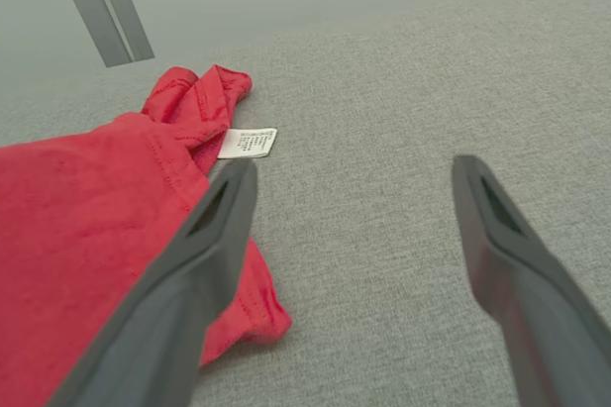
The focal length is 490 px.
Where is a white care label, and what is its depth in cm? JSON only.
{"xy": [250, 142], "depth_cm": 29.5}
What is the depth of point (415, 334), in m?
0.19
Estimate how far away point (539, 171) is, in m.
0.24
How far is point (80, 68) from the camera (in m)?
0.74
